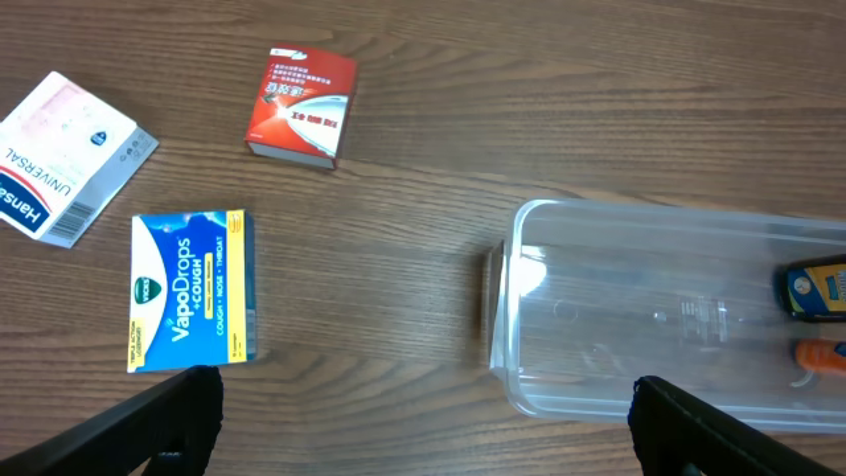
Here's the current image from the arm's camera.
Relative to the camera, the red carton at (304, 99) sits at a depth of 0.336 m.
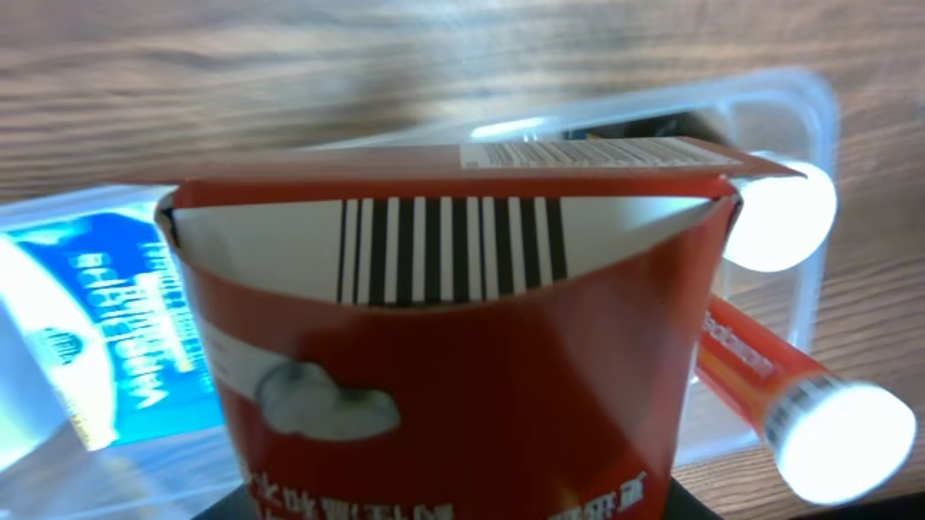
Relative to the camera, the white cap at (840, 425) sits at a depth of 0.116 m.
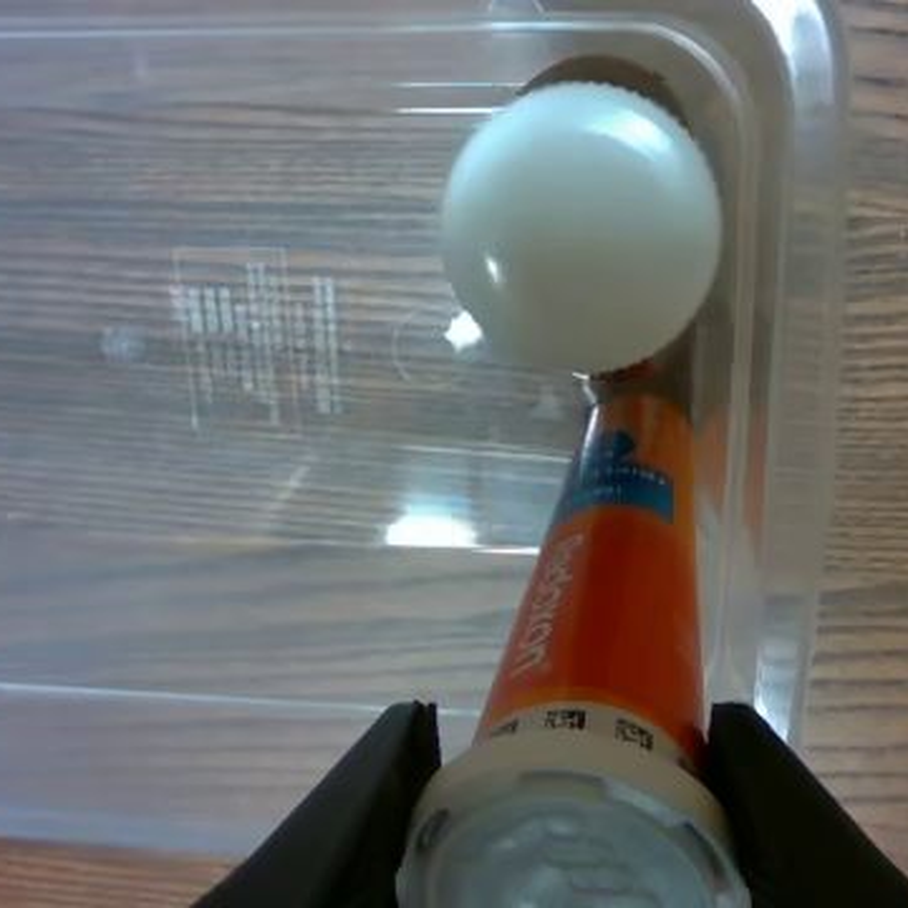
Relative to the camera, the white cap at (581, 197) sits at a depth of 0.083 m.
